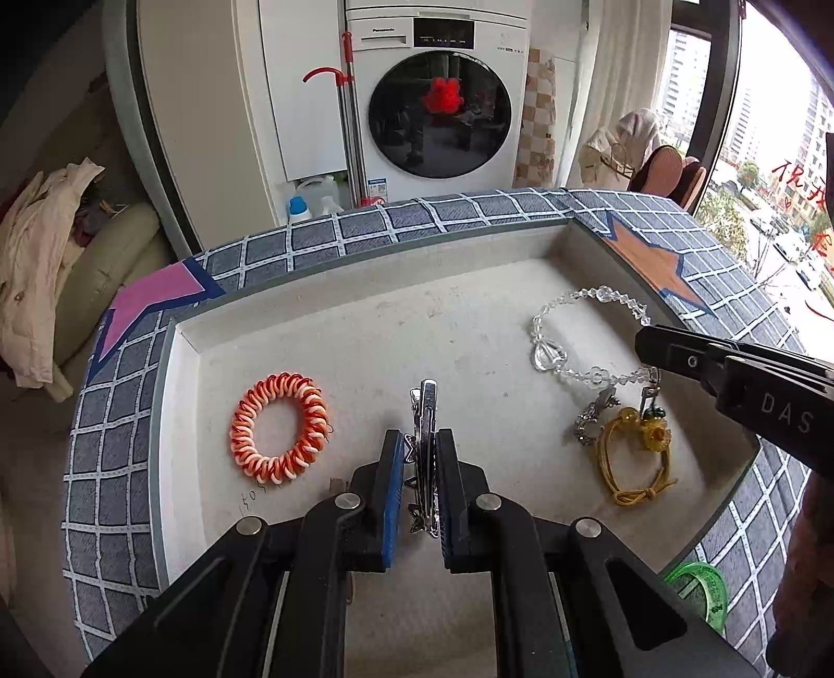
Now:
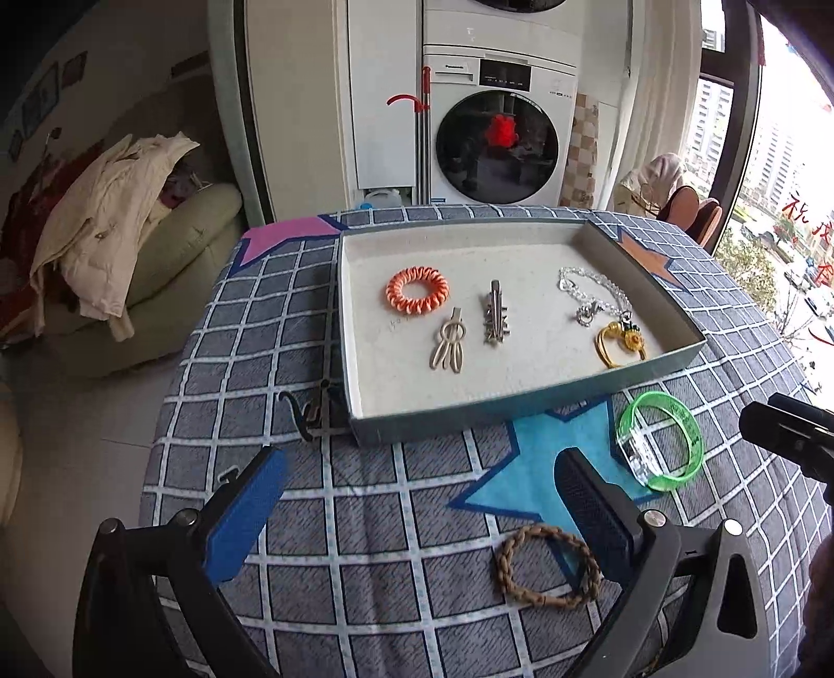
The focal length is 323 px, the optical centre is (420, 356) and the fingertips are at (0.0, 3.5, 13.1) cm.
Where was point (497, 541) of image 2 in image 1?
out of view
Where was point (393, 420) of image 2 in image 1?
out of view
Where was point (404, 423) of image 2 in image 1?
out of view
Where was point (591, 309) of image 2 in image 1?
[595, 407]
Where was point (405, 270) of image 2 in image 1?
[256, 387]
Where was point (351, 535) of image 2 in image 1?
out of view
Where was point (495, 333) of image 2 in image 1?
[421, 513]
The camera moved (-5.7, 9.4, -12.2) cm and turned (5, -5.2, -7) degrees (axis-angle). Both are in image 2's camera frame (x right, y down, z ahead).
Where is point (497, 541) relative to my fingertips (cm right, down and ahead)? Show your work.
In image 1: out of view, so can't triangulate
Depth by eye: about 14.7 cm
Right of the camera: about 4.1 cm
Down from the camera: about 9.8 cm
From the fingertips = (right, down, depth) - fingertips = (4.1, 9.8, 14.7) - (0.0, 3.5, 13.1) = (4.1, 6.3, 1.6) cm
Is that point where the fingertips would close? no
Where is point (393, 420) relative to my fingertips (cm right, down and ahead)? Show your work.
In image 1: out of view, so can't triangulate
Depth by eye: about 16.2 cm
Right of the camera = (x - centre x) * depth / focal length = (393 - 420) * 16.2 / 323 = -1.4 cm
Down from the camera = (y - centre y) * depth / focal length = (420 - 356) * 16.2 / 323 = 3.2 cm
From the fingertips = (right, down, depth) - fingertips = (-1.4, 3.2, 16.2) - (0.0, 3.5, 13.1) = (-1.4, -0.3, 3.1) cm
Is that point where the fingertips would close? no
